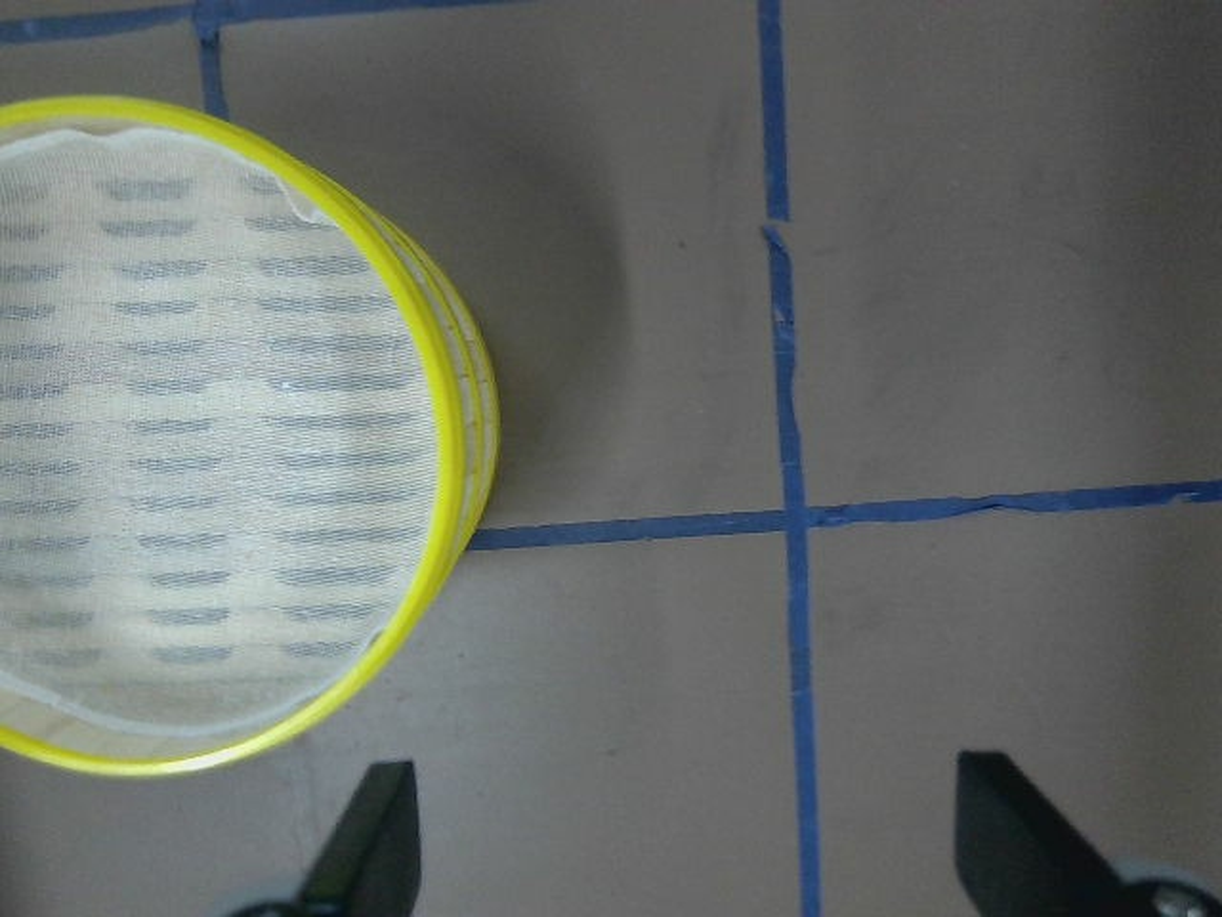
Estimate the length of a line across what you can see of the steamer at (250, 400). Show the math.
Real size ≈ 20.1 cm
Opposite edges: (250, 132), (250, 755)
Size in pixels = 755 − 132 = 623 px
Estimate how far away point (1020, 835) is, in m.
0.122
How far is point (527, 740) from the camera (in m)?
0.429
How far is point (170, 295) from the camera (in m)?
0.313
